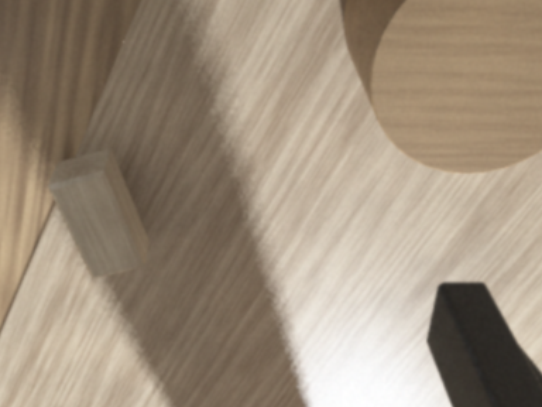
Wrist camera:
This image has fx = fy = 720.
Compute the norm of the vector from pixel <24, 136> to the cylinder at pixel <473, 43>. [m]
Around 0.141 m.
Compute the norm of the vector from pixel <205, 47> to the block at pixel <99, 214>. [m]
Around 0.061 m.
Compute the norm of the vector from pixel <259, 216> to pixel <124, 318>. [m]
Around 0.067 m.
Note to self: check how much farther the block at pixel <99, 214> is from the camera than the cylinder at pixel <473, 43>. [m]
Around 0.051 m.
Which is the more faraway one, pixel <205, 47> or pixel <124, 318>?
Pixel <124, 318>.
